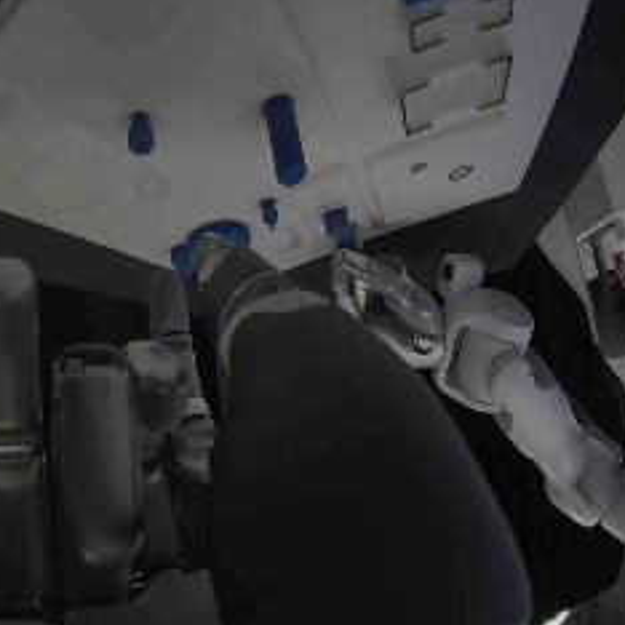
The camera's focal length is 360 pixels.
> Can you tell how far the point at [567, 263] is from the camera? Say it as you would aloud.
one hundred fifty-one centimetres
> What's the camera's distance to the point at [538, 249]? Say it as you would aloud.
one hundred fifty centimetres
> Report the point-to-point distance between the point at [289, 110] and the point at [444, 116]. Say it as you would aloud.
ten centimetres
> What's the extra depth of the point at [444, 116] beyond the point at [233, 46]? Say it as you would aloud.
seven centimetres
